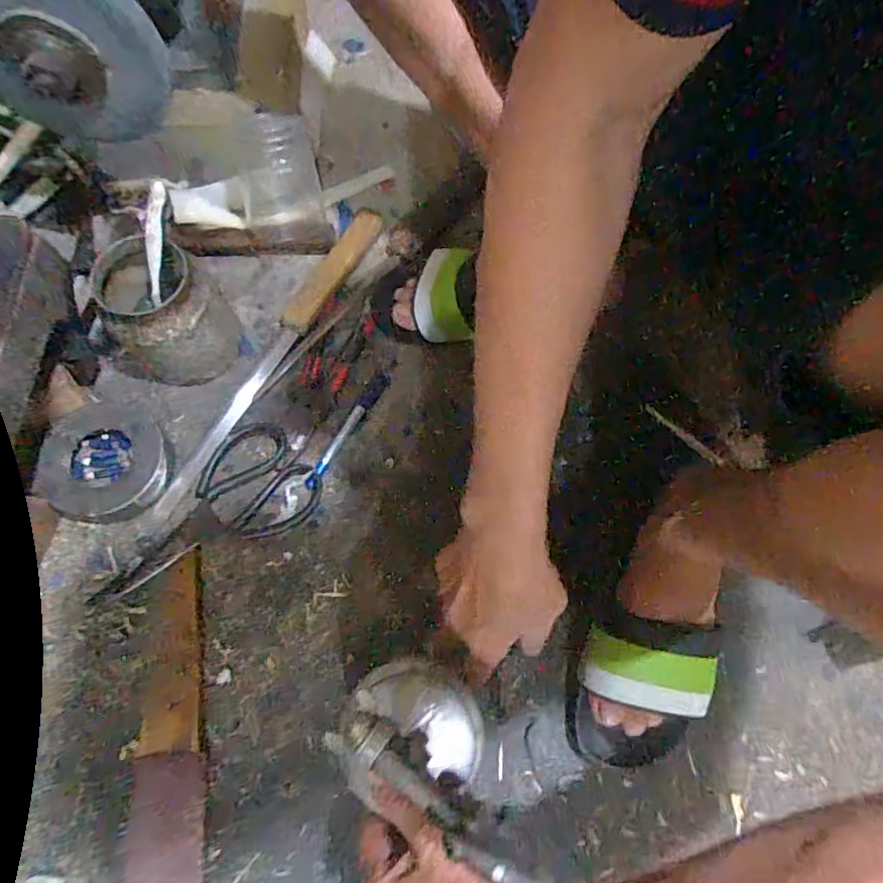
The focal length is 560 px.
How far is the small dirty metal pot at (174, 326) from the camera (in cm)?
53.2
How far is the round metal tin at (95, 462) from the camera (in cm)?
52.4
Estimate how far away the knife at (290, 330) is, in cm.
58.5
